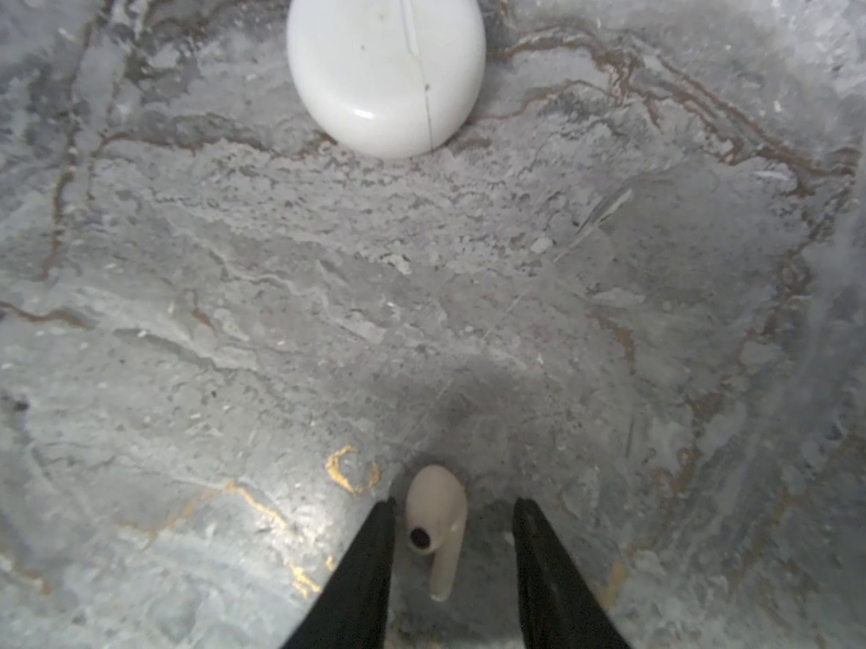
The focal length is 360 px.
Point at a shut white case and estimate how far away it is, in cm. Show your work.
Location: (387, 73)
Opposite edges: (293, 79), (483, 79)
Size in the image = 483 - 293 = 190 px
Actual size ~ 4.7 cm
Depth = focal length * actual size / size in the image = 360 * 4.7 / 190 = 8.9 cm
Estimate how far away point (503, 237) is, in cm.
10.4
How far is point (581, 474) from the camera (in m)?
0.101
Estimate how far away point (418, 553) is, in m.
0.088
